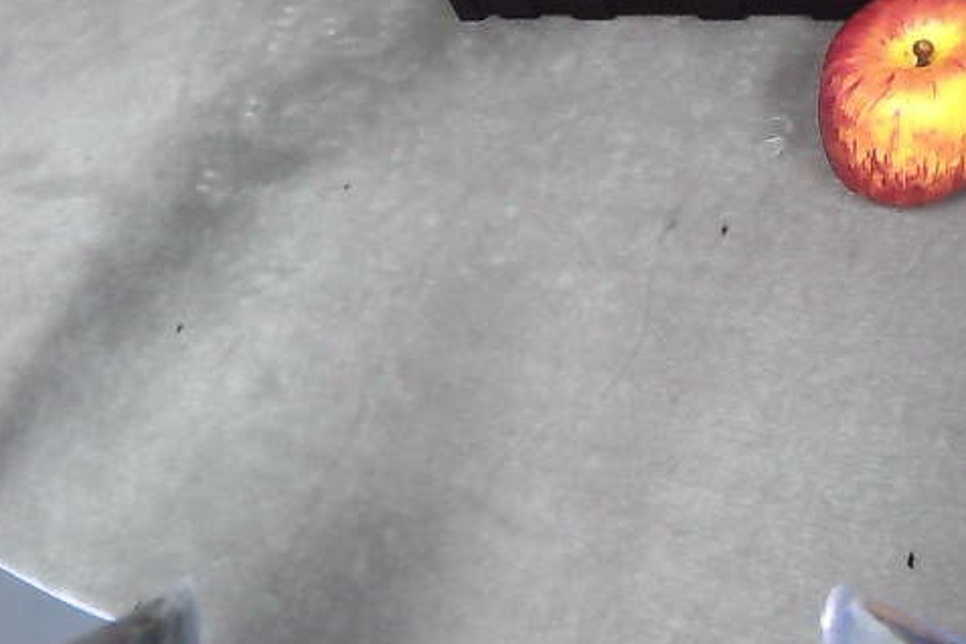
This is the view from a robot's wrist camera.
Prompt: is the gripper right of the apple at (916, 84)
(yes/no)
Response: no

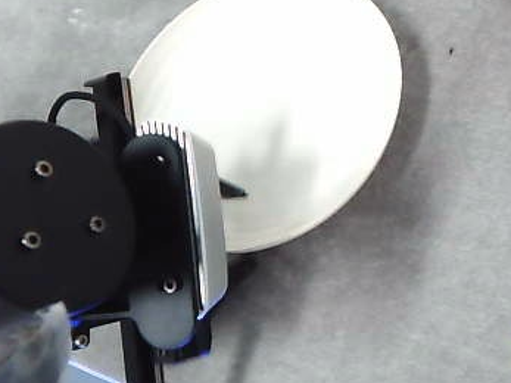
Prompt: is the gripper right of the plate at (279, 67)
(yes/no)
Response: yes

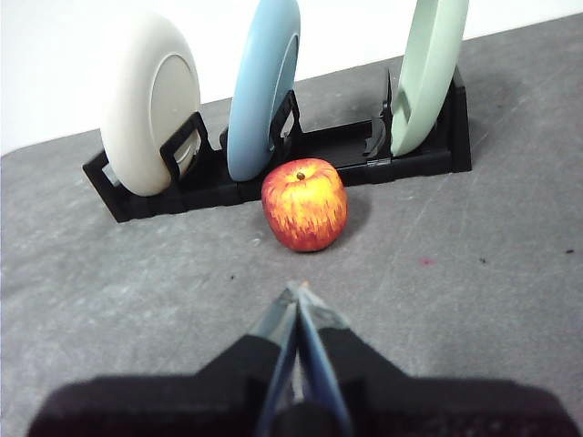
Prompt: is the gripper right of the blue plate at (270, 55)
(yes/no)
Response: yes

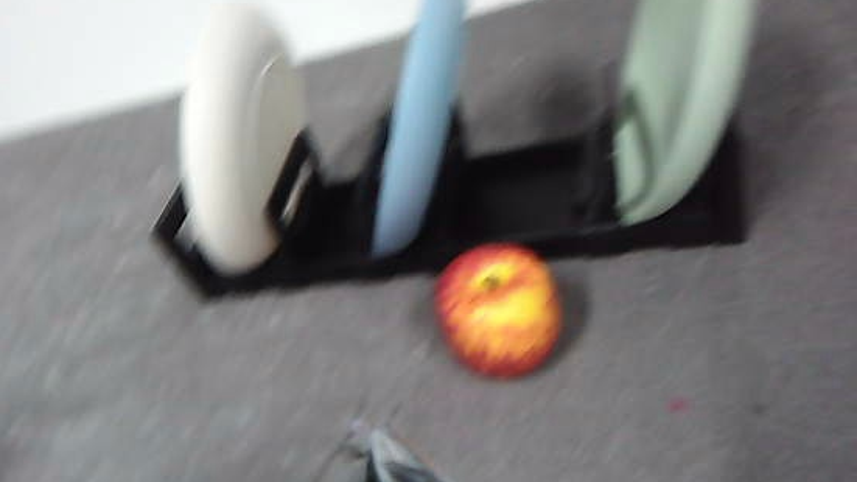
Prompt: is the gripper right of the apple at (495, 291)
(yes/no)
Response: no

